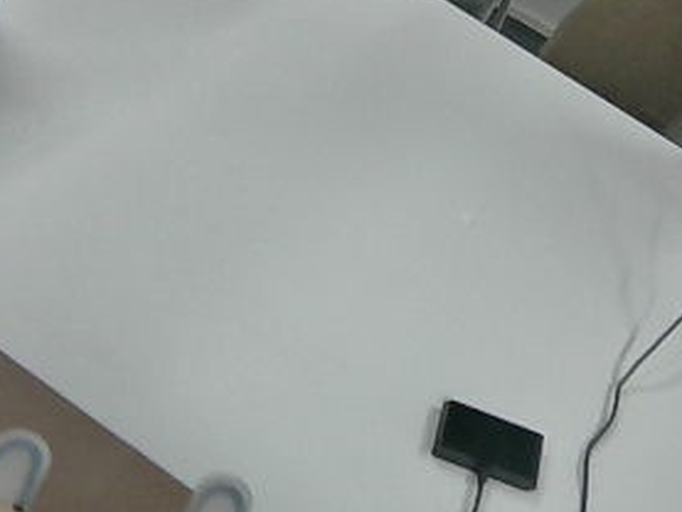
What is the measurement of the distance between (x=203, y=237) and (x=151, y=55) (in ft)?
0.67

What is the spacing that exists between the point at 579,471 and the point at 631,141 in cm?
41.3

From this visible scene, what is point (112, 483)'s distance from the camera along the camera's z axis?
0.55 metres

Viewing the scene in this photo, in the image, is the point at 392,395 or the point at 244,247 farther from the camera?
the point at 244,247

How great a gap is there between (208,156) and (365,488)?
298 mm

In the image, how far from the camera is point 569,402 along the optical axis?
0.82 meters

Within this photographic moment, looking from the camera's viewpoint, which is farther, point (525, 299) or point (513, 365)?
point (525, 299)

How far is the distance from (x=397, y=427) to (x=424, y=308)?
4.45 inches

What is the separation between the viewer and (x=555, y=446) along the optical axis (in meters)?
0.78

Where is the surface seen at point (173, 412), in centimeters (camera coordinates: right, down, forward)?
(-10.1, 9.5, 71.1)

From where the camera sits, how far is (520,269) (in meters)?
0.90

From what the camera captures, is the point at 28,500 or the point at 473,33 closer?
the point at 28,500

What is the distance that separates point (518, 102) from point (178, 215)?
386mm

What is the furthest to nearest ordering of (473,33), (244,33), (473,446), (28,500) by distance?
(473,33) → (244,33) → (473,446) → (28,500)

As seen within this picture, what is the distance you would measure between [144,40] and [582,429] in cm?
47.4

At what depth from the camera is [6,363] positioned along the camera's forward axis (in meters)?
0.58

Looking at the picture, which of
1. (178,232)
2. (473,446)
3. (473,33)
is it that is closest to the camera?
(473,446)

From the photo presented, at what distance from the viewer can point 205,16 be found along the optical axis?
100.4 centimetres

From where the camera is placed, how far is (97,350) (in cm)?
72.6

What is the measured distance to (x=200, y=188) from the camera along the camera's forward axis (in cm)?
85.2

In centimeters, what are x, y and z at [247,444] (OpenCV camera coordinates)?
(-5.6, 11.5, 71.0)

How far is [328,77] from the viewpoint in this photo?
39.33 inches

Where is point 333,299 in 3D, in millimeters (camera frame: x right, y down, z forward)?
(-5, 30, 816)
